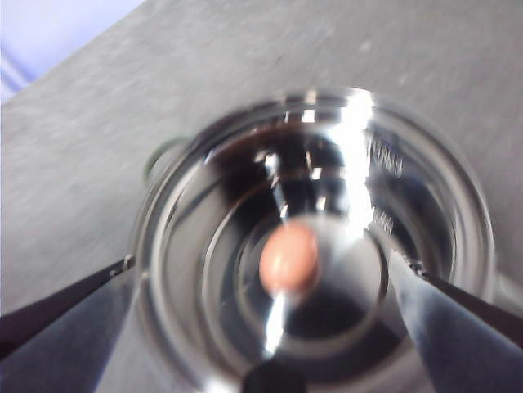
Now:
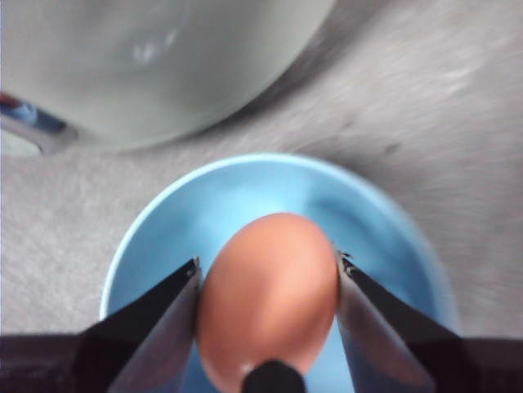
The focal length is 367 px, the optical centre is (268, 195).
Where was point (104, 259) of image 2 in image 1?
out of view
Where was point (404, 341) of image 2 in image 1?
on the gripper
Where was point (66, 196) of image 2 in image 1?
out of view
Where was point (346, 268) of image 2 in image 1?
on the gripper
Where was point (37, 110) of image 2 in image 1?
out of view
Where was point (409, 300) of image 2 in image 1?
on the gripper
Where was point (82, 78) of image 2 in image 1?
out of view
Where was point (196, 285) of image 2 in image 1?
on the gripper
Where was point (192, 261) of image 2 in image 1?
on the gripper
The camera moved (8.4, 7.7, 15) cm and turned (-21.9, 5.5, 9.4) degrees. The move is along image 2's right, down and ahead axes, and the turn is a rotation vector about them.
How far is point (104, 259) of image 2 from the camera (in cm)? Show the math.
In image 1: out of view, so can't triangulate
Depth by eye ~ 19.9 cm
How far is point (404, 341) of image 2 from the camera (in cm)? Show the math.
In image 1: it moves with the camera, so can't triangulate
Depth by eye ~ 8.3 cm
